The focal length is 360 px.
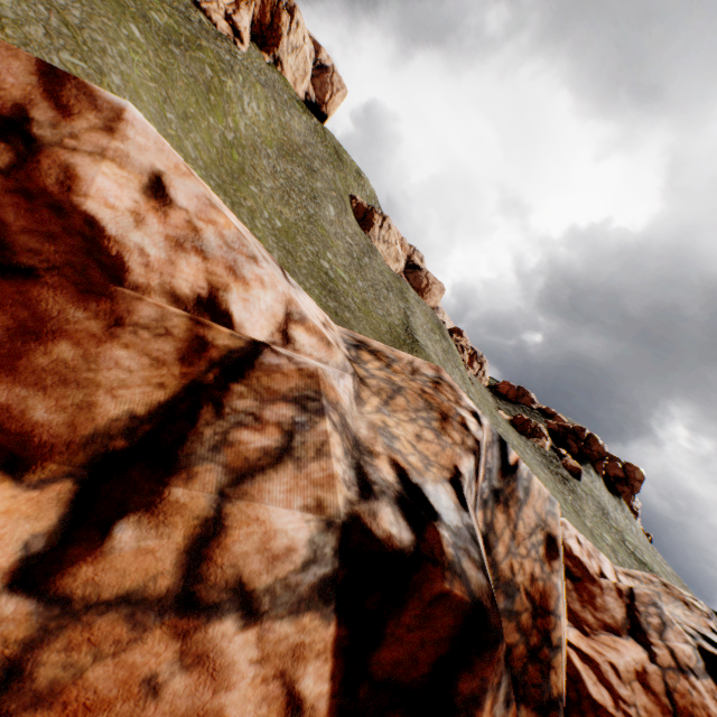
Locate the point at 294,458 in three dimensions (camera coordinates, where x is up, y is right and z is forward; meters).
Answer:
(-1.06, -0.68, 3.78)

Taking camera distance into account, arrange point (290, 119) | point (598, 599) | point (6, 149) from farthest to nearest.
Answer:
point (290, 119) → point (598, 599) → point (6, 149)

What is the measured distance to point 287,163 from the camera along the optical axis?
4469 cm

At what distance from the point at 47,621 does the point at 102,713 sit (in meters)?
0.73

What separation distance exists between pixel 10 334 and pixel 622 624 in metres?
17.5

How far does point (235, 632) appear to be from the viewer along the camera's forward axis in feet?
9.76

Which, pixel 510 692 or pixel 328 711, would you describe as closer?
pixel 328 711

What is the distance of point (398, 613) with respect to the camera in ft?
12.4

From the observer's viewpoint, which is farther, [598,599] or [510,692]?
[598,599]

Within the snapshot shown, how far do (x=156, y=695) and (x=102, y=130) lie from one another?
16.6ft

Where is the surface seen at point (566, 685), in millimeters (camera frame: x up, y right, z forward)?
(-9045, 5756, 9930)

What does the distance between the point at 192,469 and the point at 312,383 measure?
5.03 ft

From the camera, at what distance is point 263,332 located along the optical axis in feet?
15.9

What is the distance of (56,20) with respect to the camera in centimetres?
1544

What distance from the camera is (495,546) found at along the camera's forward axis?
677cm

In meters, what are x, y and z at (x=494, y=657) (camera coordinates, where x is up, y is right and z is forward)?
(-3.37, 1.54, 4.05)

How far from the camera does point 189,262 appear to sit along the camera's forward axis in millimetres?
4203

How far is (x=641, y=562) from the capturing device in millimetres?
42781

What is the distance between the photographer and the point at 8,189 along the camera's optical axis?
3.24 meters

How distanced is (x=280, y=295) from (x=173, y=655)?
393 cm

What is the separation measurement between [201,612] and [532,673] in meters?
6.68

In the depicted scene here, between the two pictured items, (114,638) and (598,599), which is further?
(598,599)

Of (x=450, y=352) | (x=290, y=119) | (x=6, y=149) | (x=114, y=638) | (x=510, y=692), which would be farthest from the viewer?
(x=290, y=119)
